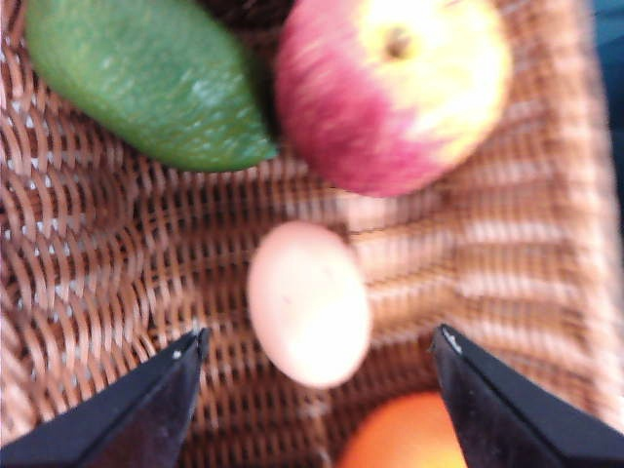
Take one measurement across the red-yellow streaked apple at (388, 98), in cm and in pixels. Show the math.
Physical span ~ 6.8 cm
Edge pixels: (276, 98), (505, 98)
Span in pixels = 505 - 276 = 229 px
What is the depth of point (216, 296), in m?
0.185
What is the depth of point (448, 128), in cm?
12.3
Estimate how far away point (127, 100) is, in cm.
12.8
